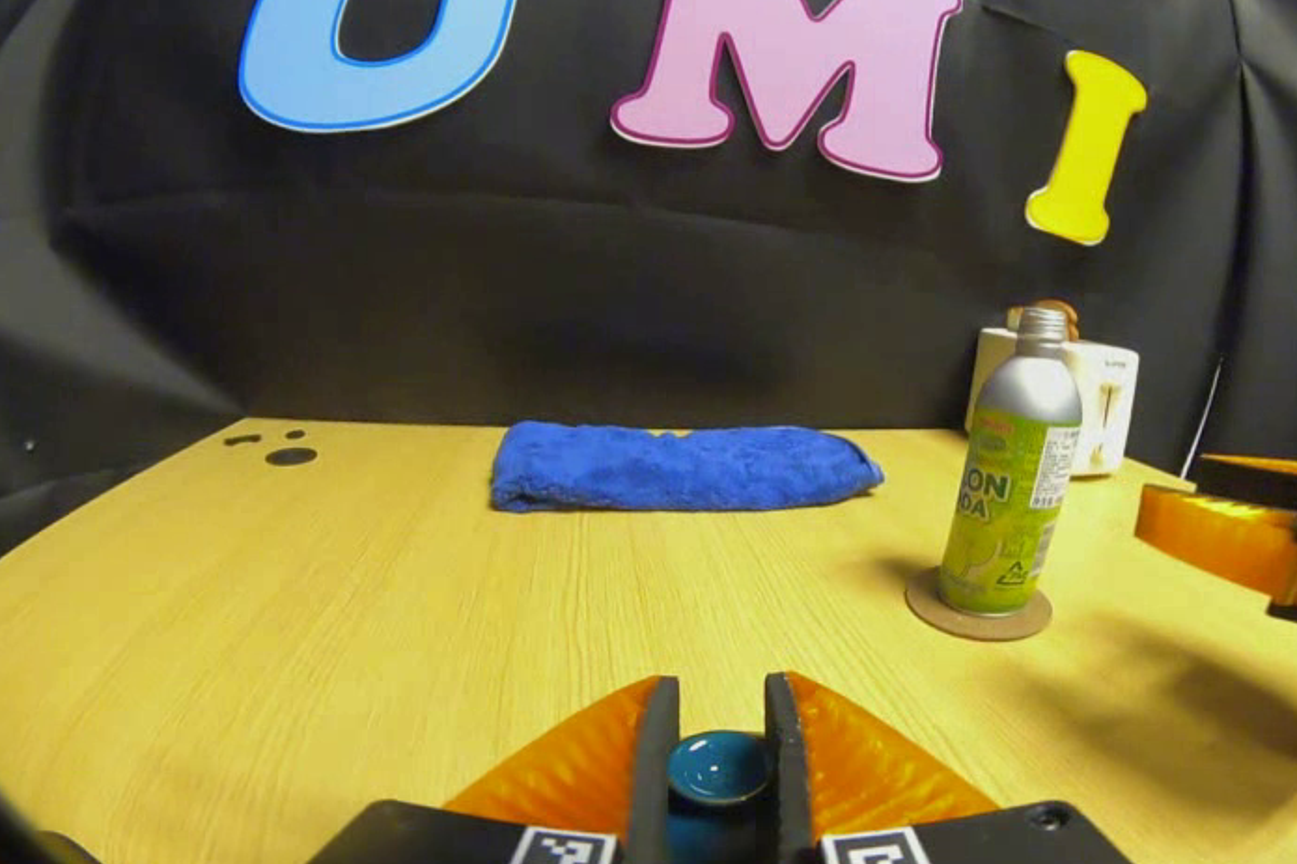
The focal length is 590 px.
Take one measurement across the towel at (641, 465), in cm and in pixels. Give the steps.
Real size ~ 35.8 cm
Opposite edges: (493, 467), (875, 464)
Size in the image = sqrt((875 - 493)**2 + (467 - 464)**2) = 382 px
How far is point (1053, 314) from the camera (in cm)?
30.8
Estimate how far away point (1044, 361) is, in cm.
30.7
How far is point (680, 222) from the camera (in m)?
0.579
